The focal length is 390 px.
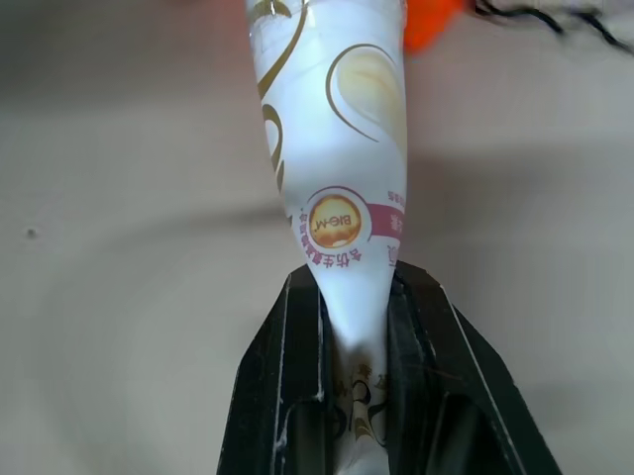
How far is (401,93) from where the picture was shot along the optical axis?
7.8cm

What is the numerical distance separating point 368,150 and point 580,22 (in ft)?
0.571

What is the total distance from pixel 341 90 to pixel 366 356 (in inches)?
1.90

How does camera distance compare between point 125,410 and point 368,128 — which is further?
point 125,410

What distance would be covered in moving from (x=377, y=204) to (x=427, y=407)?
0.034 metres

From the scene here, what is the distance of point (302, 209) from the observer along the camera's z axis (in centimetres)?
7.1

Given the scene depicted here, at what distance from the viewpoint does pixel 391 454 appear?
6.8 cm

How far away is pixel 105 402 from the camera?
0.125 m

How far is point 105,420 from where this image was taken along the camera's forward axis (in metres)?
0.124

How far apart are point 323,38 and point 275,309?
5.1 cm

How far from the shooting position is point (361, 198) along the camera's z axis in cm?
6.8

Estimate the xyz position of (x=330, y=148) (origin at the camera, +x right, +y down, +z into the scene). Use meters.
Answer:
(0.003, -0.016, 0.071)

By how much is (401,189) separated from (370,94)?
0.061 ft

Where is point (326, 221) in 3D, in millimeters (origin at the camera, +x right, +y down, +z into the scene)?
(3, -3, 69)

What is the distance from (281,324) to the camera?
0.221 ft

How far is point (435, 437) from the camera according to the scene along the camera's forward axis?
0.060 meters

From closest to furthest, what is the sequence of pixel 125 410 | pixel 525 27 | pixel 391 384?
pixel 391 384
pixel 125 410
pixel 525 27

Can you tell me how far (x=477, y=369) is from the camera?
0.197ft

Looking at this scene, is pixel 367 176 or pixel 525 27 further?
pixel 525 27

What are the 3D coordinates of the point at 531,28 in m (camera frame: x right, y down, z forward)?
(0.099, -0.094, 0.174)

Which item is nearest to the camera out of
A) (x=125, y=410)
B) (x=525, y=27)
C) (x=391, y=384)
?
(x=391, y=384)
